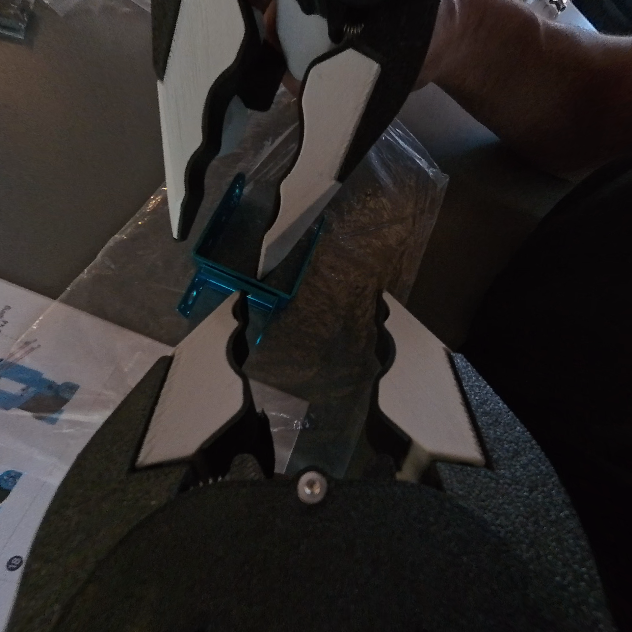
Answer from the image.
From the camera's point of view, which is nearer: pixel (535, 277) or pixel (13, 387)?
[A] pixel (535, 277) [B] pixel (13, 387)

B

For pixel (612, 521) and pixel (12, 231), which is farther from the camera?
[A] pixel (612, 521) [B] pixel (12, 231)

B

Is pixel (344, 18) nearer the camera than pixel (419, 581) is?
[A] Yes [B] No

B

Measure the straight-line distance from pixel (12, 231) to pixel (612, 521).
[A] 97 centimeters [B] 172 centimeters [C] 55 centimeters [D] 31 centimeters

D

